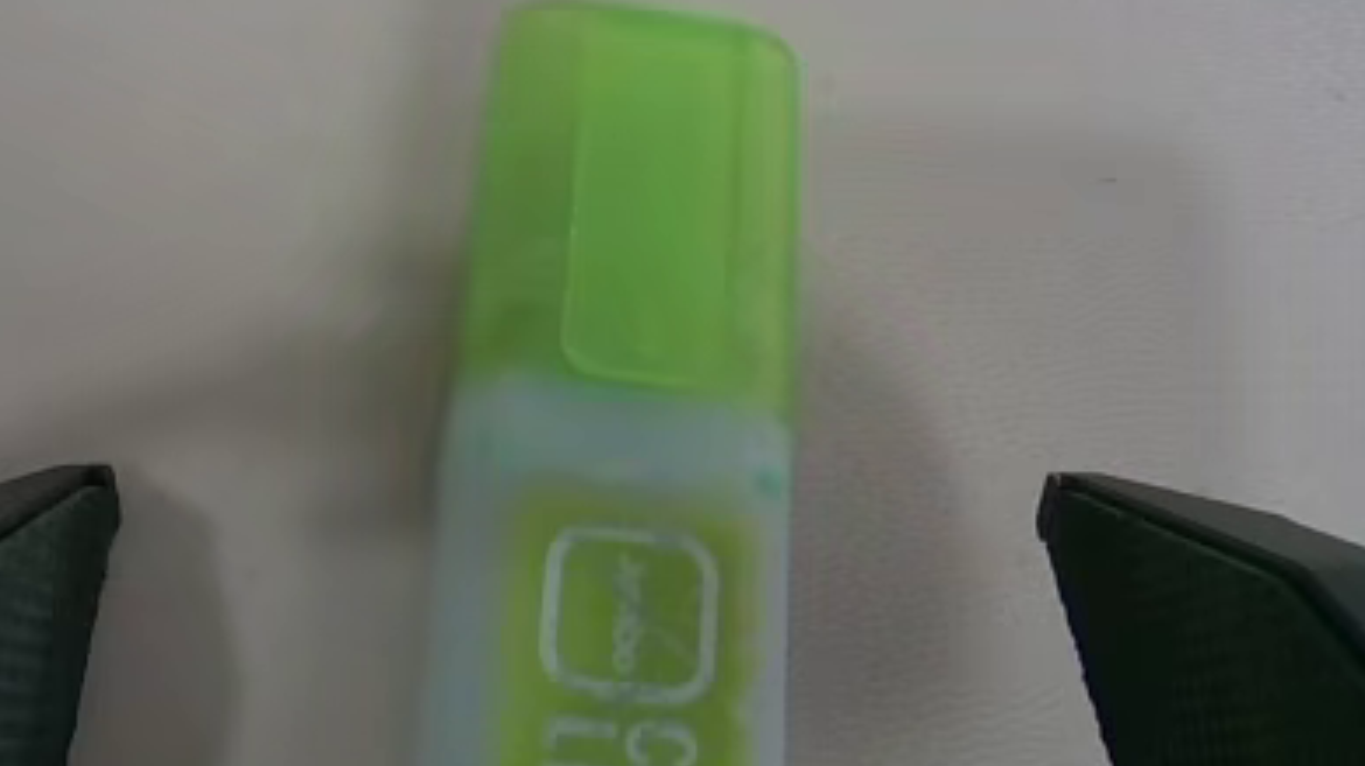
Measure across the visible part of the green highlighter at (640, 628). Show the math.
True size ≈ 2.3 cm
Edge pixels: (434, 618), (783, 636)
Size in pixels = sqrt((783 - 434)^2 + (636 - 618)^2) = 349 px
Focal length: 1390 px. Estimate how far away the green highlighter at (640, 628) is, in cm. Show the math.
Depth = focal length * true size / size in pixels = 1390 * 2.3 / 349 = 9.2 cm
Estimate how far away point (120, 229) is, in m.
0.11
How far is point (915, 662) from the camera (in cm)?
10.7
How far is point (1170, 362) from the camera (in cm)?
12.1
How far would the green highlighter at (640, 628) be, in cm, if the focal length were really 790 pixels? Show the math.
Depth = focal length * true size / size in pixels = 790 * 2.3 / 349 = 5.2 cm
